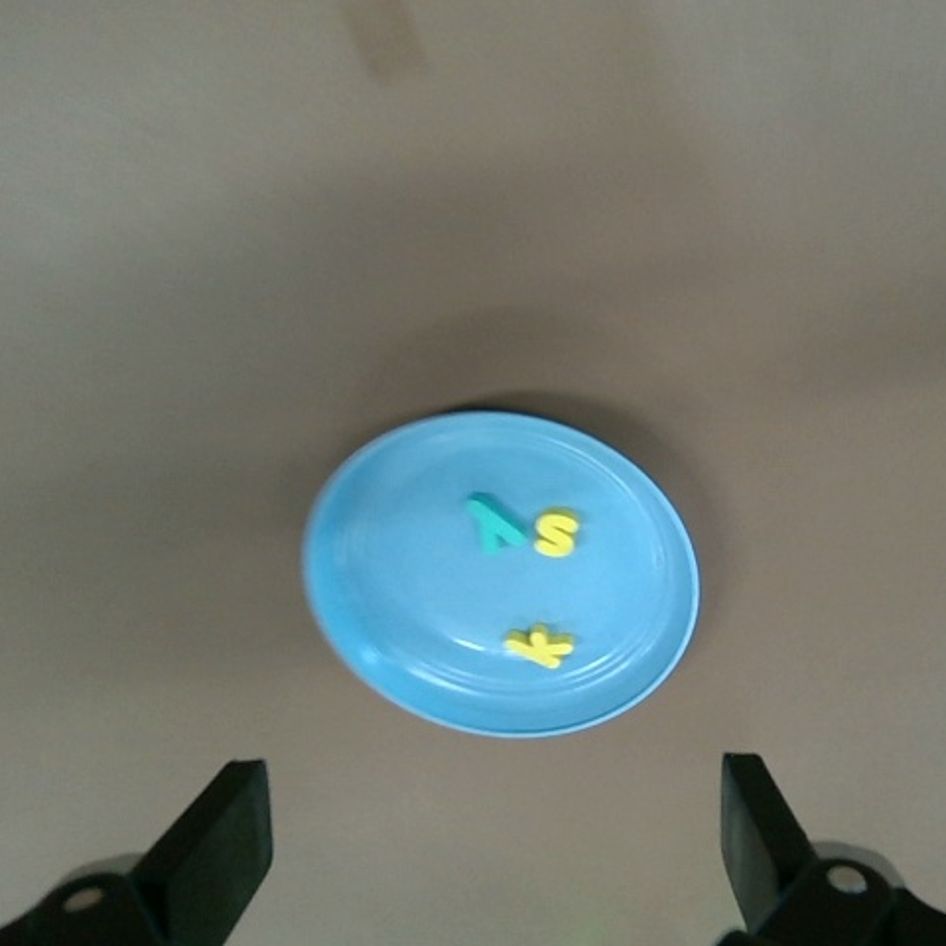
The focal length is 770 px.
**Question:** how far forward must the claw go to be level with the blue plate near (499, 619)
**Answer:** 248mm forward.

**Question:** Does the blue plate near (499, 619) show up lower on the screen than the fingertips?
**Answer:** No.

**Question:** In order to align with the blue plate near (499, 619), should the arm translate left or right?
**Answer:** Left, that's it.

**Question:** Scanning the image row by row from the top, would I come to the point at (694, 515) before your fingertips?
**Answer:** Yes.

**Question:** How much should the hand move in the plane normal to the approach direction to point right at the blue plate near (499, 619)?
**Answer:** You'd move 16mm left and 34mm down.

